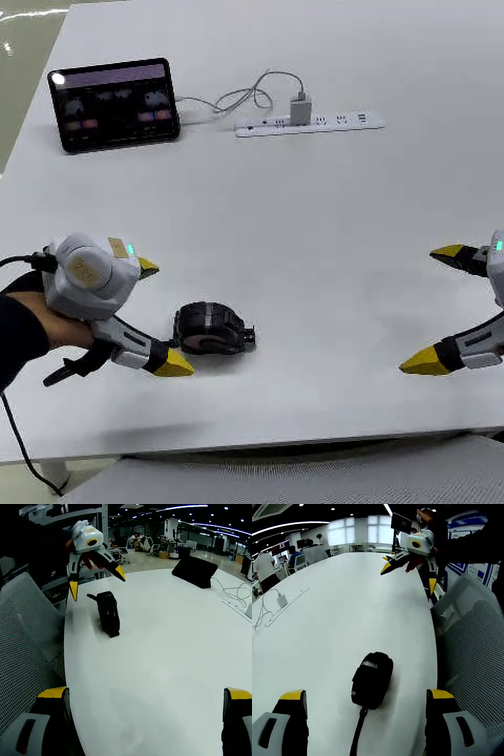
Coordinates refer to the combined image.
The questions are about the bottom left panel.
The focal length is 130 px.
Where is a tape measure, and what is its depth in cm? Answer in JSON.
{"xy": [107, 611], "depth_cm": 29.2}
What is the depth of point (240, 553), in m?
3.737
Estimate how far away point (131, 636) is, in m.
0.313
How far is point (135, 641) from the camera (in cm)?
29.9
